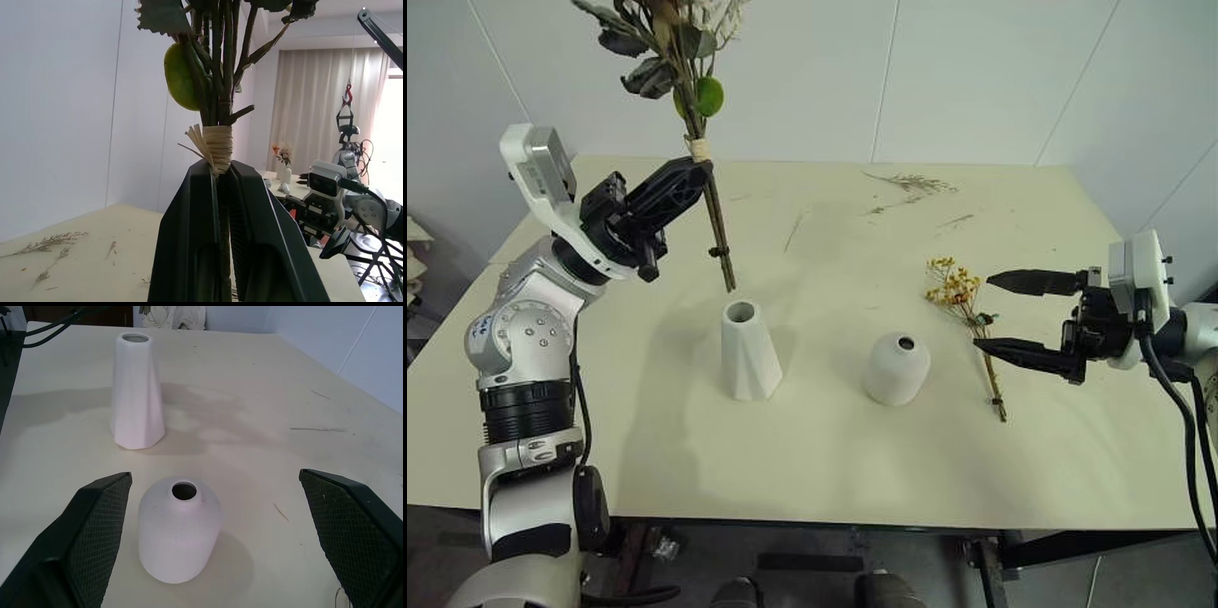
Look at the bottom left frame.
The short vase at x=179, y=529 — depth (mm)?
180

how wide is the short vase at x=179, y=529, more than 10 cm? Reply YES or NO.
NO.

